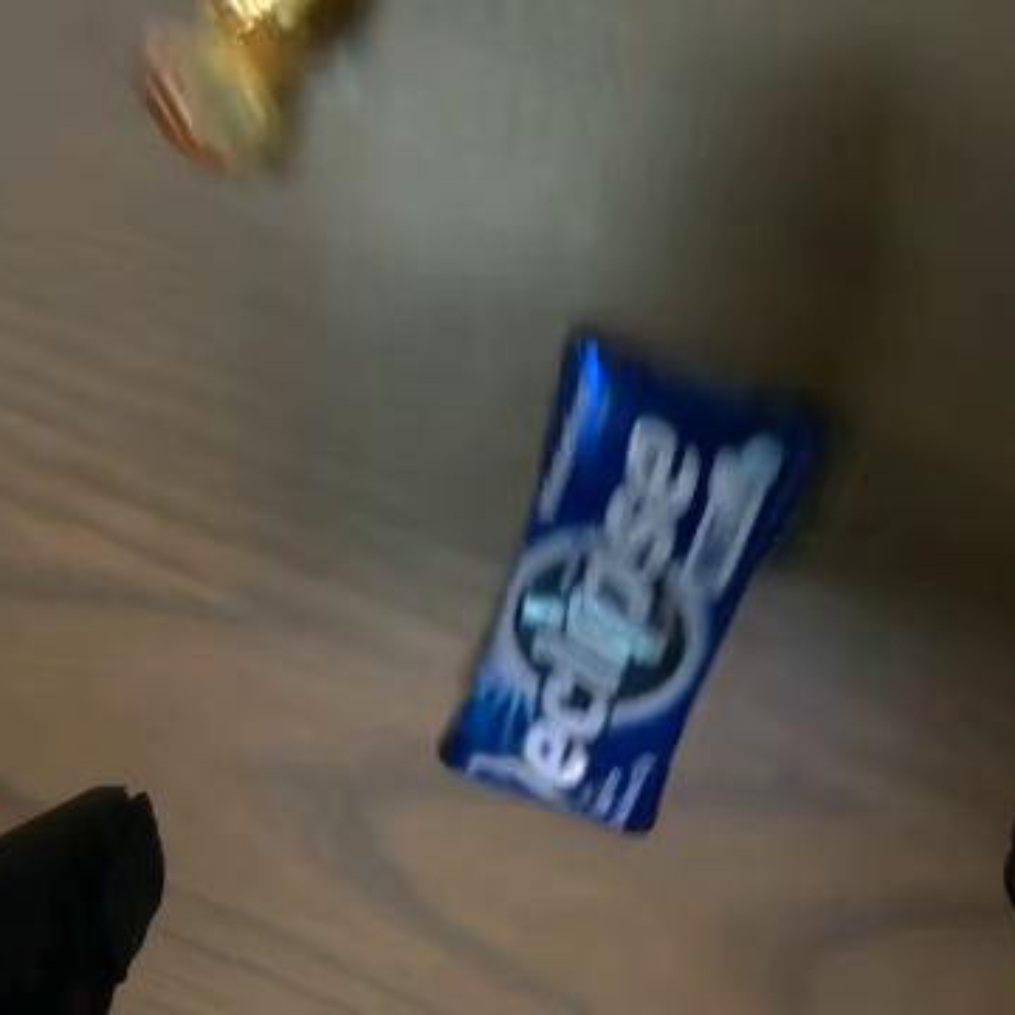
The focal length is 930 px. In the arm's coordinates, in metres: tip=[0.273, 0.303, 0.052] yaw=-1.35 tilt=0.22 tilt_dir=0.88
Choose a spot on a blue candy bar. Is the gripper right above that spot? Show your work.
Blue candy bar: at (627, 582)
Going straight down, the gripper lands at: (636, 639)
Error right in the picture ≈ -0.002 m
Error up in the picture ≈ 0.009 m
Picture right, in the arm's axes = (cos(yaw), sin(yaw)) = (cos(-1.35), sin(-1.35)) = (0.219, -0.976)
Picture up, in the arm's axes = (-sin(yaw), cos(yaw)) = (0.976, 0.219)
Move = error right · picture right + error up · picture up = -0.002 · (0.219, -0.976) + 0.009 · (0.976, 0.219) = (0.008, 0.004) m
New position = tip + move = (0.273, 0.303) + (0.008, 0.004) = (0.281, 0.307) m
Distance to move = √(0.008² + 0.004²) = 0.009 m
Lined up (within 0.02 m)? 0.009 < 0.02, so yes
